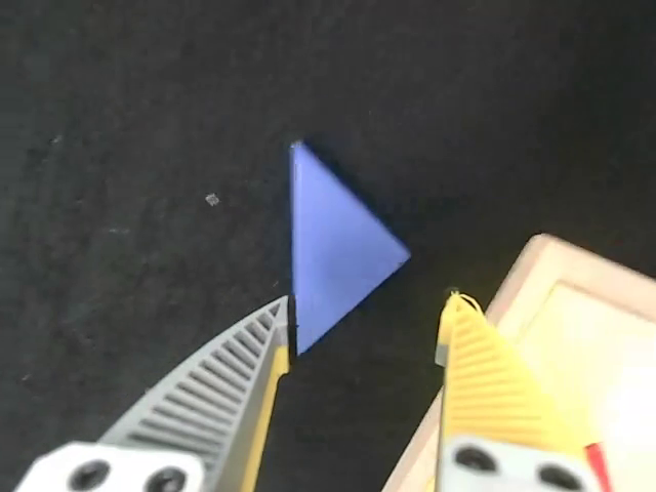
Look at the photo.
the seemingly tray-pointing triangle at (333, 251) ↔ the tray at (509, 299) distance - 5.7 cm.
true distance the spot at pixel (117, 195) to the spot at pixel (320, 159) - 6.0 cm.
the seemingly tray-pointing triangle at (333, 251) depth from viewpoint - 13.9 cm.
